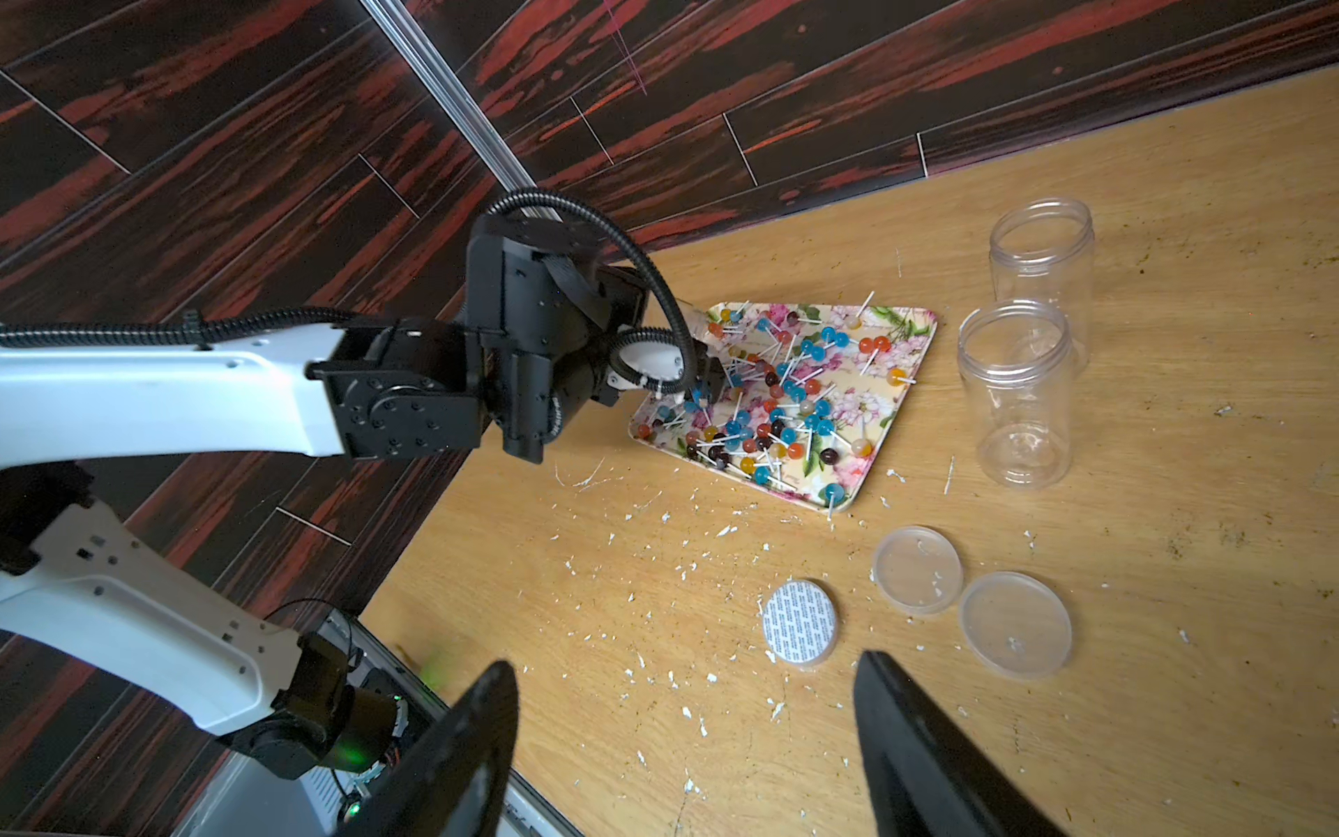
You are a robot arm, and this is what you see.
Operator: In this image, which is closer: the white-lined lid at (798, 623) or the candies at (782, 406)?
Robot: the white-lined lid
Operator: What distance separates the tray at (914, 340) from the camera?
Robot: ~435 mm
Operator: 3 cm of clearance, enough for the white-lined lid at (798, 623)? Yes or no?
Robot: no
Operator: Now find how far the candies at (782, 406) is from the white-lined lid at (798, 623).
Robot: ~201 mm
